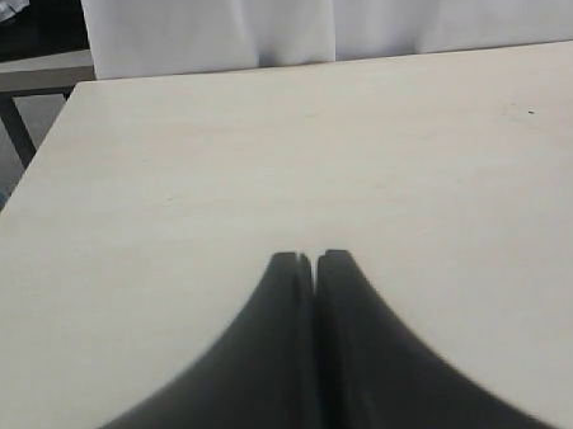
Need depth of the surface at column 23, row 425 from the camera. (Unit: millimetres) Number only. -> 248
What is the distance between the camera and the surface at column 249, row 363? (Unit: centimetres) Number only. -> 7.9
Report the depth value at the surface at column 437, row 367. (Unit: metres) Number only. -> 0.075
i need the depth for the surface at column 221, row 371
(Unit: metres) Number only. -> 0.077
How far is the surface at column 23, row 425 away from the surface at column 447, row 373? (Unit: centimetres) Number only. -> 21.8
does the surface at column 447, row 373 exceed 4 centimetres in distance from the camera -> yes
